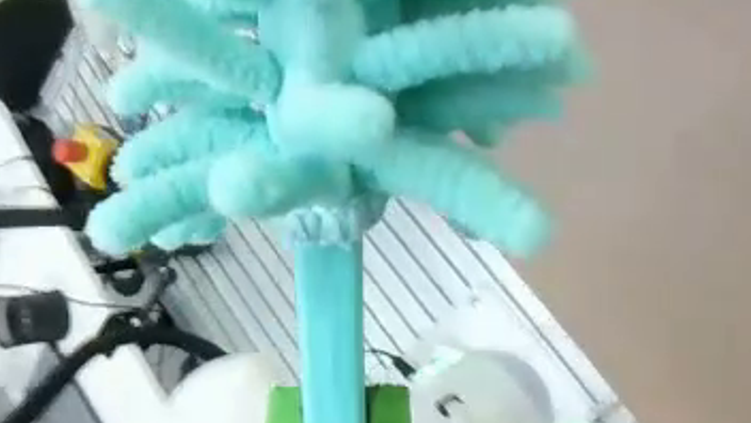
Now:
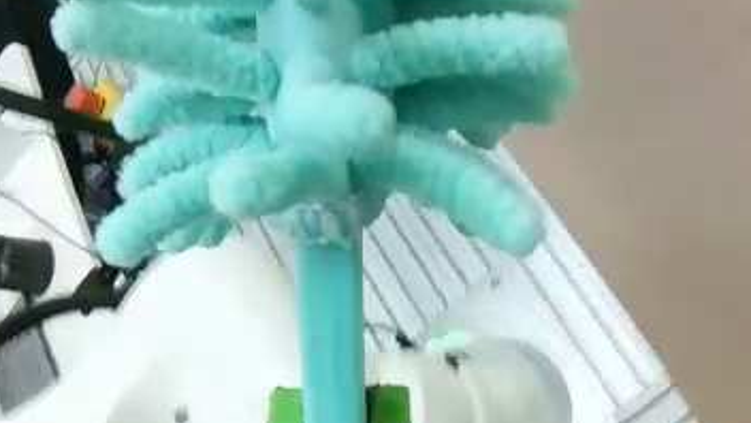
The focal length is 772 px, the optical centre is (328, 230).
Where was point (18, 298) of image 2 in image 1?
[44, 348]
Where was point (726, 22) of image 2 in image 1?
[656, 79]
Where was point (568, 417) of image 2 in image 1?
[552, 418]
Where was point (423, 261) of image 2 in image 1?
[407, 284]
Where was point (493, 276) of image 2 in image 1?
[472, 295]
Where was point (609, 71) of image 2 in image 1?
[550, 132]
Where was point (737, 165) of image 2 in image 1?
[673, 218]
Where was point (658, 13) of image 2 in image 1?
[591, 74]
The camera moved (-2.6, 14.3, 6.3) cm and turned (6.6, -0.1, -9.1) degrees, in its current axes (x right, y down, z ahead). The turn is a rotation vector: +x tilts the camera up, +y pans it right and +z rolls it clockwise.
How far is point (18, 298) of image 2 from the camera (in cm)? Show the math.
Match in image 1: (44, 348)
Lens distortion: too large to triangulate
Estimated depth ~ 105.0 cm
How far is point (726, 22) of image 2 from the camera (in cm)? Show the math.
Match in image 1: (656, 79)
Lens distortion: too large to triangulate
Estimated depth ~ 50.7 cm
